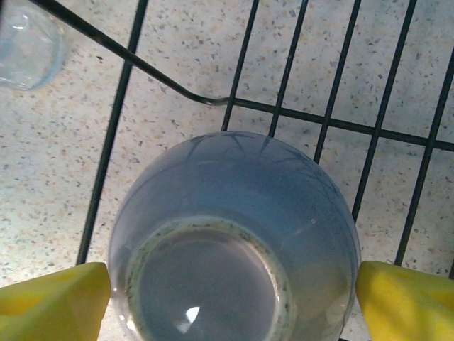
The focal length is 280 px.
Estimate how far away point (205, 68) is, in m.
0.18
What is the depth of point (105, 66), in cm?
18.6
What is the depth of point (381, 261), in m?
0.16
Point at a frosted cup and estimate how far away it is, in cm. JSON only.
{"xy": [235, 246], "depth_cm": 7.7}
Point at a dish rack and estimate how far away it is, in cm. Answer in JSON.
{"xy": [429, 142], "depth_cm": 15.6}
